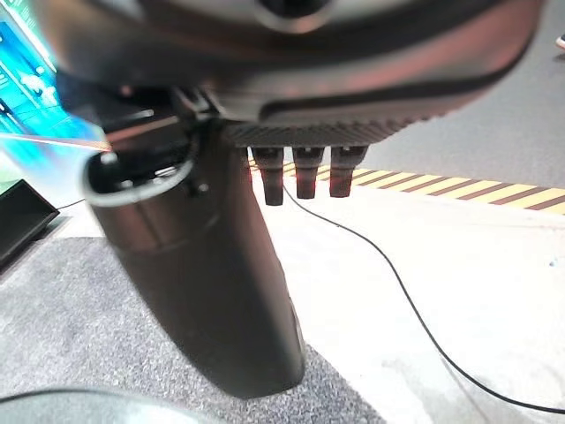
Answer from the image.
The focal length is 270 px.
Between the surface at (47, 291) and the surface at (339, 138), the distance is 93.3 centimeters.
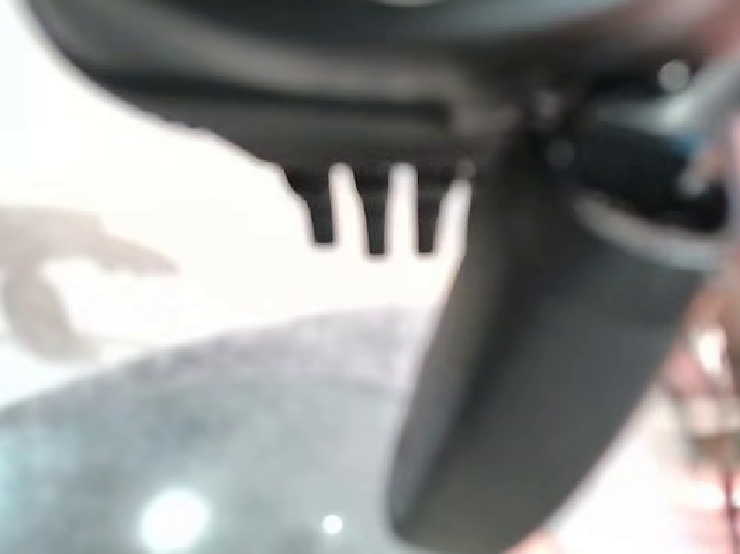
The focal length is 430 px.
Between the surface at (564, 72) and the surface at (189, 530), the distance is 17.2 centimeters.
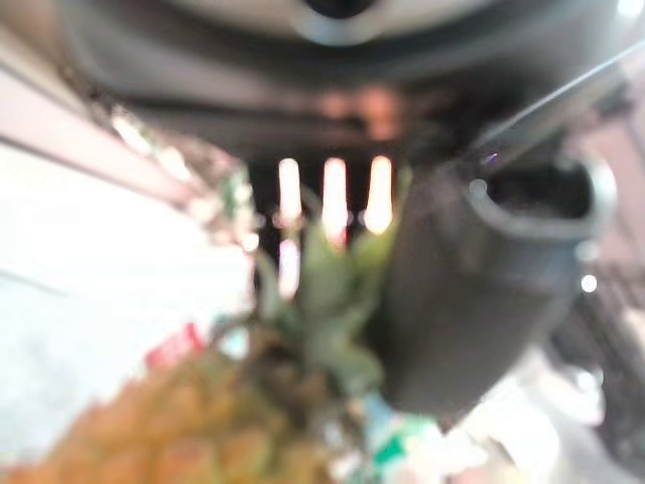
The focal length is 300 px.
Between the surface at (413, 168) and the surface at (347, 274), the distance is 4.7 centimeters.
